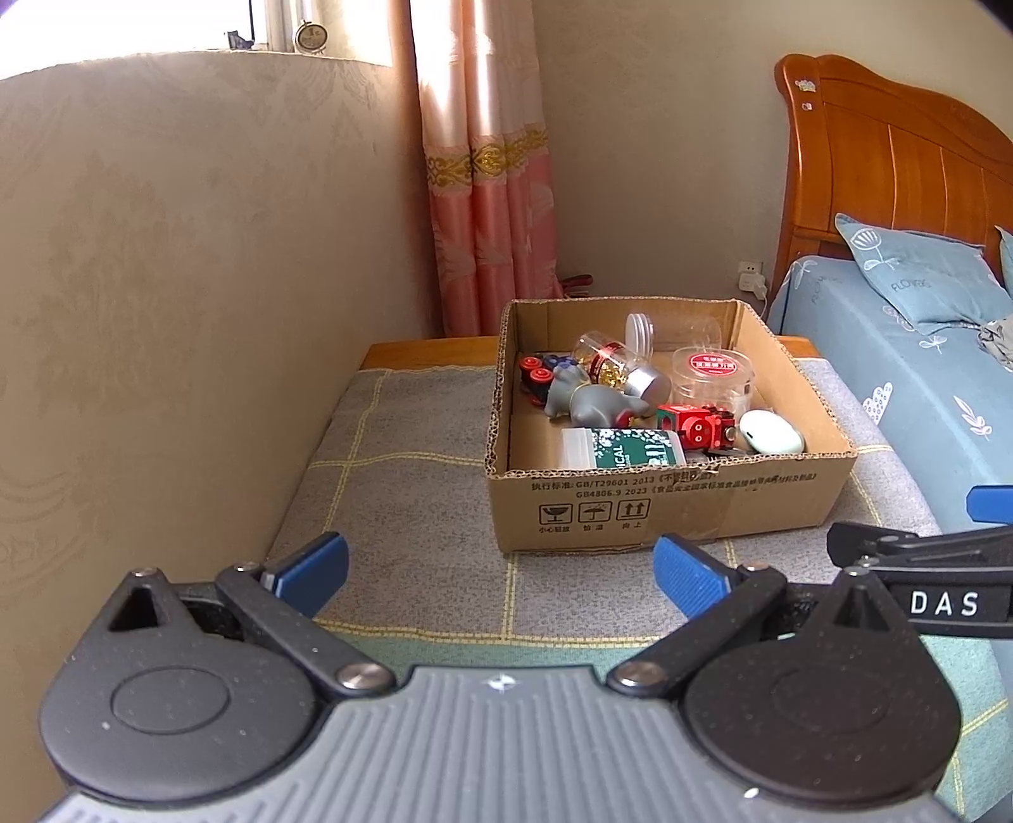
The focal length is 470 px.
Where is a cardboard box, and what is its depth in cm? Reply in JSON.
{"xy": [546, 507], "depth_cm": 28.1}
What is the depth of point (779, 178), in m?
1.113
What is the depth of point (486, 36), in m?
0.496
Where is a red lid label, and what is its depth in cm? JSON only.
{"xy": [708, 364], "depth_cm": 37.7}
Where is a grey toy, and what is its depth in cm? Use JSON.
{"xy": [592, 407], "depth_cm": 33.6}
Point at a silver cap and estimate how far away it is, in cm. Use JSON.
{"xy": [645, 381], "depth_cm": 36.7}
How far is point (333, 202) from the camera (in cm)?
43.2
